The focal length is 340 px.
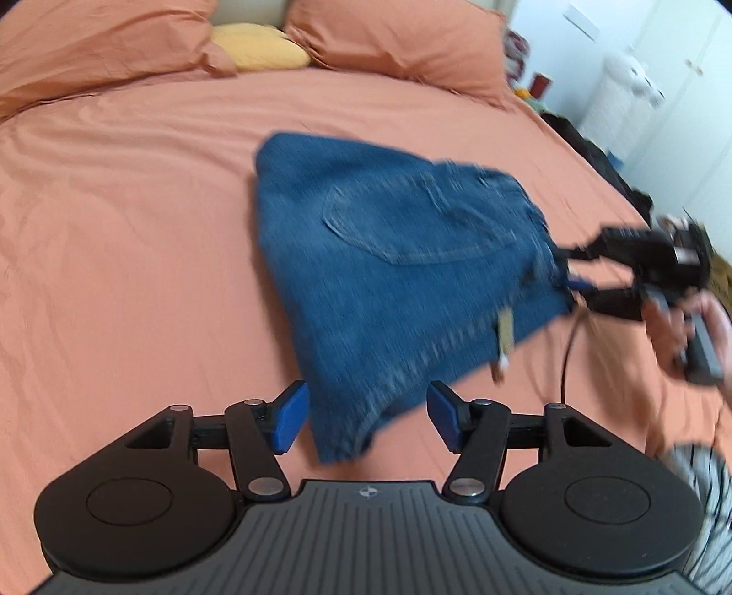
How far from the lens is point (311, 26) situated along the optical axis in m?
0.576

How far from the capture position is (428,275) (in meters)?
0.240

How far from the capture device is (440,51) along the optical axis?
663mm

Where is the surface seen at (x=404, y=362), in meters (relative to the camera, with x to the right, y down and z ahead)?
(0.025, 0.033, 0.203)

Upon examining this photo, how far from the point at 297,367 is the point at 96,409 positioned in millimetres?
151

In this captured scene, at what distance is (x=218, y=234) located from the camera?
0.920 ft

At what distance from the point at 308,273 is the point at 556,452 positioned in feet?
0.617

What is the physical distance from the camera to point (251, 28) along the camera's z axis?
574mm

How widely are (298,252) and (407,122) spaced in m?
0.432

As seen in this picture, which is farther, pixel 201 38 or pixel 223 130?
pixel 201 38

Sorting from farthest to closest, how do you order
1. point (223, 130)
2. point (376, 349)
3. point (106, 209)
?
point (223, 130) → point (106, 209) → point (376, 349)

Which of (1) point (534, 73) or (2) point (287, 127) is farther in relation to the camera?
(1) point (534, 73)

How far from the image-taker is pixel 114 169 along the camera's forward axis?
296 mm

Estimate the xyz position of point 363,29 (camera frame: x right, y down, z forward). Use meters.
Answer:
(-0.002, -0.644, 0.587)

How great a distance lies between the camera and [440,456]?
220 millimetres

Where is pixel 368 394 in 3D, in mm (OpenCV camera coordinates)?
(2, 49, 188)

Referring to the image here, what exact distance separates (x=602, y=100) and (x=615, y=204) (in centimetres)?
84.2

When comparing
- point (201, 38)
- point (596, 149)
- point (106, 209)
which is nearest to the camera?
point (106, 209)

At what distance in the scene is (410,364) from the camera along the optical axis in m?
0.205

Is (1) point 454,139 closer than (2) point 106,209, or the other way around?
(2) point 106,209

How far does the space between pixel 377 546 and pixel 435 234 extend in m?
0.249

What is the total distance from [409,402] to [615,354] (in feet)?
1.020

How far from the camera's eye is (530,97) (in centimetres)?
108.1
